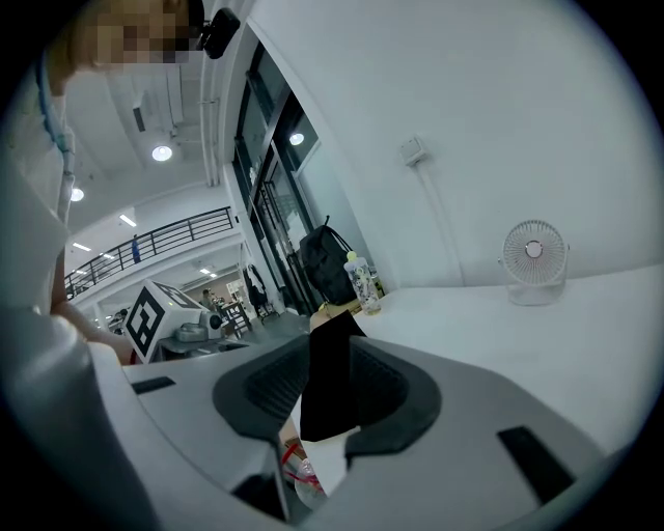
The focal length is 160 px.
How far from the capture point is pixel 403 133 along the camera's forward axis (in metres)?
0.444

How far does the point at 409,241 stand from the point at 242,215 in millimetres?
4259

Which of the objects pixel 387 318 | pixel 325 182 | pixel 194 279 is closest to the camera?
pixel 387 318

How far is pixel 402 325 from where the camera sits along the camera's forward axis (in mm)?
414

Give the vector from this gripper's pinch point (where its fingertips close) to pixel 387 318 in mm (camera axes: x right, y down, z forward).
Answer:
(202, 143, 376)

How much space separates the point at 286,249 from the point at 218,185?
4120mm

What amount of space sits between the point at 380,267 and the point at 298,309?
2.642 meters

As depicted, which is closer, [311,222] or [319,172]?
[319,172]

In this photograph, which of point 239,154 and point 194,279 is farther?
point 194,279

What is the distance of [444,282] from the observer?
52.4cm

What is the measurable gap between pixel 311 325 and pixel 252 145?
12.232 ft

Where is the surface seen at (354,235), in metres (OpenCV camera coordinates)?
(0.221, -0.207, 1.321)

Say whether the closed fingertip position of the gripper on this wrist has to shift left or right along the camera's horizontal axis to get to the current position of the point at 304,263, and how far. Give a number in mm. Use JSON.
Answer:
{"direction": "left", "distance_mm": 111}

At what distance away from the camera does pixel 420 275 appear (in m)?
0.602

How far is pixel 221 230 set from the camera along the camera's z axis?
13.449 ft

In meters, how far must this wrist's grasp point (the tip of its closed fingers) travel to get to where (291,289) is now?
3.058

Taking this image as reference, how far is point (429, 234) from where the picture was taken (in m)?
0.526

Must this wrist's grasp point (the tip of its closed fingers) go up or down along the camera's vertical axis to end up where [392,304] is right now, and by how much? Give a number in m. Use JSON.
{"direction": "down", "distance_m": 0.118}

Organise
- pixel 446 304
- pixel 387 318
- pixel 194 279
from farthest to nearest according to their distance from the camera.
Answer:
1. pixel 194 279
2. pixel 387 318
3. pixel 446 304

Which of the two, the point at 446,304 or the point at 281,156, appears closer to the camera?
the point at 446,304

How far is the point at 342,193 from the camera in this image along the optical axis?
49.75 inches

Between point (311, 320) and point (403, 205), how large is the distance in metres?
0.810

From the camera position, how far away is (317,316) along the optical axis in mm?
903

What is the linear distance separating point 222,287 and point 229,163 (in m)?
3.724

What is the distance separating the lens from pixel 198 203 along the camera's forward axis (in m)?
3.835

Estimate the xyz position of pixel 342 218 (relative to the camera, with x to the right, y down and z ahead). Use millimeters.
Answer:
(127, -371, 1360)

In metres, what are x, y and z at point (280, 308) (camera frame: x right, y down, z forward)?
(-1.178, 1.197, 3.667)
